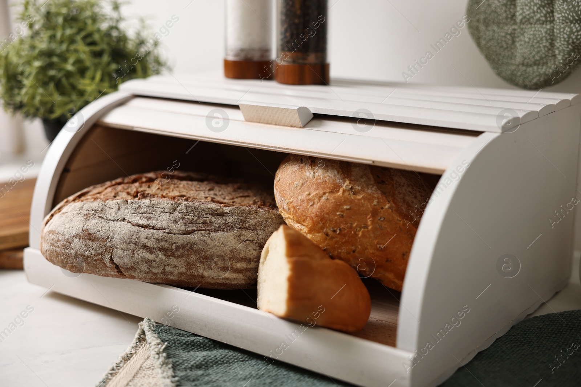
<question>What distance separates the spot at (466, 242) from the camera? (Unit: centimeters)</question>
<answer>66.6 centimeters.</answer>
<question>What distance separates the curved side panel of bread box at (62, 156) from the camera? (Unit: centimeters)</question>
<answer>84.0 centimeters.</answer>
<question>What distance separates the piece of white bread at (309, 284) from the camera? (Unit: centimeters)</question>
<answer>67.2 centimeters.</answer>
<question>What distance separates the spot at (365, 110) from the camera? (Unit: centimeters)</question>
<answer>72.7 centimeters.</answer>
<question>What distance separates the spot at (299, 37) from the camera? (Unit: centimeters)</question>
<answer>83.8 centimeters.</answer>
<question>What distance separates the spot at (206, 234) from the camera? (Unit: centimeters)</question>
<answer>75.1 centimeters.</answer>
